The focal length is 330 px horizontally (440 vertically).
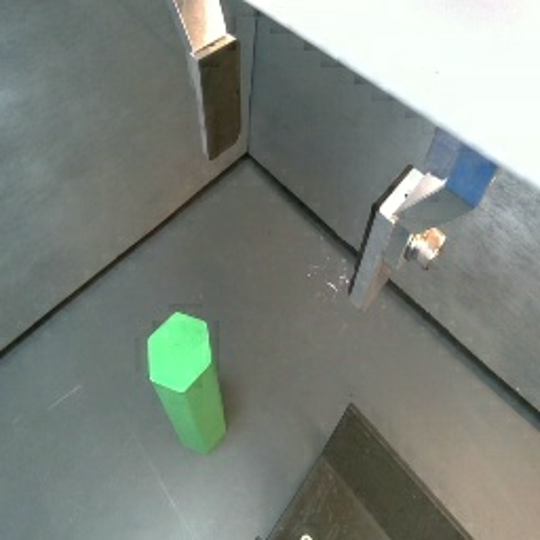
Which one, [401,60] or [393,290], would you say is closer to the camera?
[401,60]

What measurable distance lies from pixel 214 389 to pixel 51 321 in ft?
0.67

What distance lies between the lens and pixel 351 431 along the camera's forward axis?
0.25 m

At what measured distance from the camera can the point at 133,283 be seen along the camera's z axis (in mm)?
342

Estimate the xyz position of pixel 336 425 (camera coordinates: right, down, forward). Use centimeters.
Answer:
(6.1, 9.7, 27.8)

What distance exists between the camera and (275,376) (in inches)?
11.70

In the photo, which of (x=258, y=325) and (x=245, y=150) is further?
(x=245, y=150)

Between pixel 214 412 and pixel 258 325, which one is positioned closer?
pixel 214 412

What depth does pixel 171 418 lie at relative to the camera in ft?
0.75

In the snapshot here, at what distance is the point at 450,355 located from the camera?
30.7cm

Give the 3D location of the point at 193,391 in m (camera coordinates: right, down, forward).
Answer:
(-0.042, 0.052, 0.194)

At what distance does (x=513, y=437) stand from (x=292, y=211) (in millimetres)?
262

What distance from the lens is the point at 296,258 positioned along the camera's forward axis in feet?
1.18

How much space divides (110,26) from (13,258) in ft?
0.65

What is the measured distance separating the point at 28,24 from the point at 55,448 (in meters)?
0.28

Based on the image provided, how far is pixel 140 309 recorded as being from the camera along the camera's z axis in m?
0.33

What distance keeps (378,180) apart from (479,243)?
0.339 ft

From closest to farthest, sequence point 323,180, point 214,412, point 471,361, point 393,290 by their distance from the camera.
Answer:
point 214,412 < point 471,361 < point 393,290 < point 323,180

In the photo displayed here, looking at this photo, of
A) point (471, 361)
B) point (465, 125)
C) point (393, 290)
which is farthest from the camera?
point (393, 290)

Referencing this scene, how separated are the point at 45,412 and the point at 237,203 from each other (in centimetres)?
24.6

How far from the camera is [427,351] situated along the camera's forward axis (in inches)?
12.16

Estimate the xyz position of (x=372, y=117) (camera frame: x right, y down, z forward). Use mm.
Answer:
(114, -122, 344)

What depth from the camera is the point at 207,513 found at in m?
0.25
